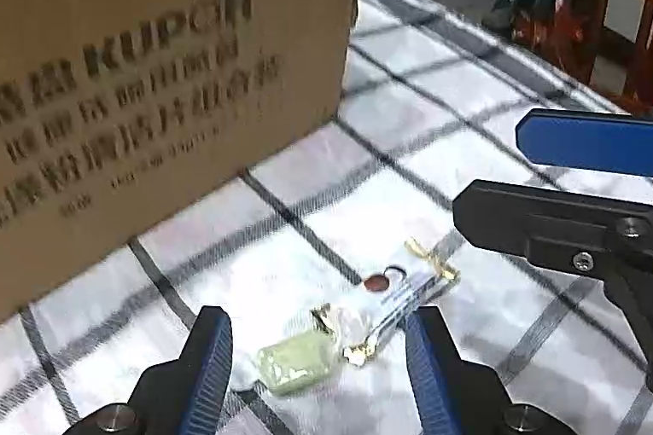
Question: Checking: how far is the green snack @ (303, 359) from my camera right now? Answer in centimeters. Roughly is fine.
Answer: About 17 centimeters from the camera.

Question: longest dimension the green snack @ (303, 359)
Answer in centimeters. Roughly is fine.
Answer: Roughly 3 centimeters.

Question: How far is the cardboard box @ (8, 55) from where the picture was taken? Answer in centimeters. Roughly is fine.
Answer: Somewhere near 12 centimeters.

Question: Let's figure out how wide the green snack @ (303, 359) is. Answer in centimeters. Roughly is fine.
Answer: 2 centimeters

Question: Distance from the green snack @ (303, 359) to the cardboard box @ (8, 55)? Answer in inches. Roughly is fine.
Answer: The distance is about 5 inches.

